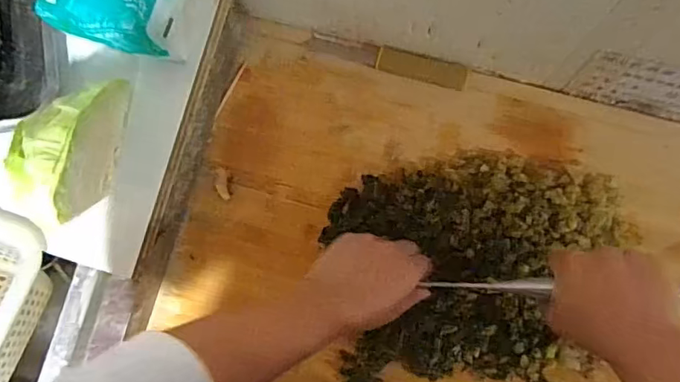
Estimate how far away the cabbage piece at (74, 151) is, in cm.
43.6
